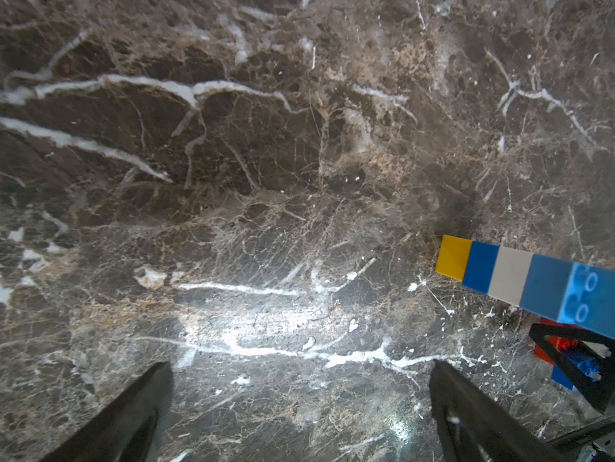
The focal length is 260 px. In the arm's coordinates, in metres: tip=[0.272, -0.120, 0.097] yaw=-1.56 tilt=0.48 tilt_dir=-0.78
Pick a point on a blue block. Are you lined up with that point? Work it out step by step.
Blue block: at (482, 258)
Where the gripper would land: (255, 293)
Gap right in the picture ≈ 0.150 m
Gap up in the picture ≈ 0.020 m
Picture right, in the arm's axes = (cos(yaw), sin(yaw)) = (cos(-1.56), sin(-1.56)) = (0.011, -1.000)
Picture up, in the arm's axes = (-sin(yaw), cos(yaw)) = (1.000, 0.011)
Move = gap right · picture right + gap up · picture up = 0.150 · (0.011, -1.000) + 0.020 · (1.000, 0.011) = (0.022, -0.150) m
Goal = tip + move = (0.272, -0.120) + (0.022, -0.150) = (0.294, -0.270) m
Length of the move = √(0.022² + (-0.150)²) = 0.152 m
Lined up (within 0.02 m)? 0.152 ≥ 0.02, so no
